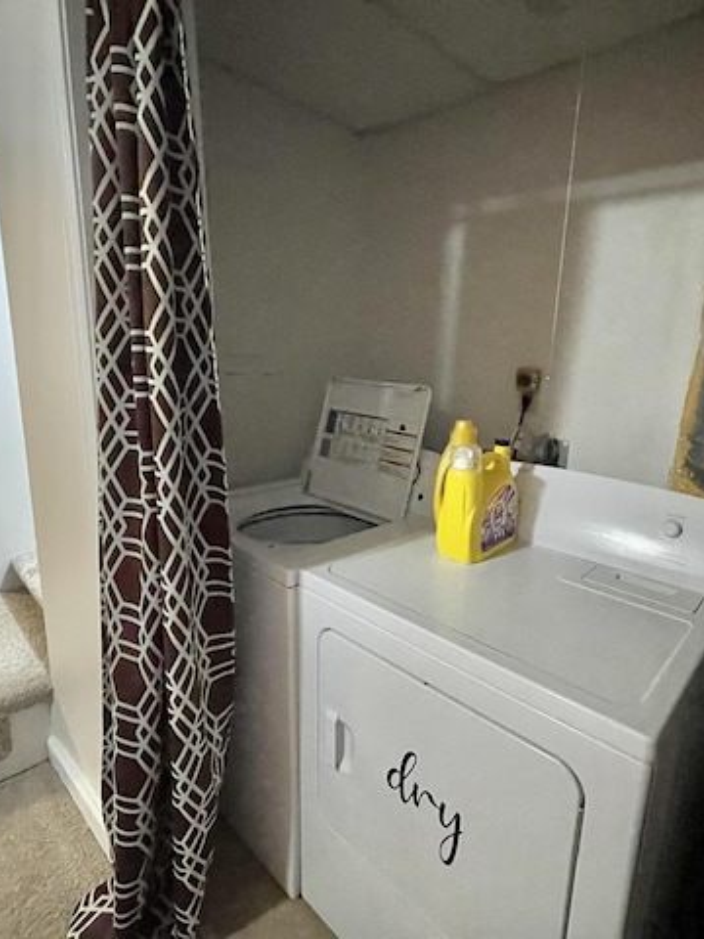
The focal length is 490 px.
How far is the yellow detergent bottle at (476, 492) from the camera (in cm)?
119.7
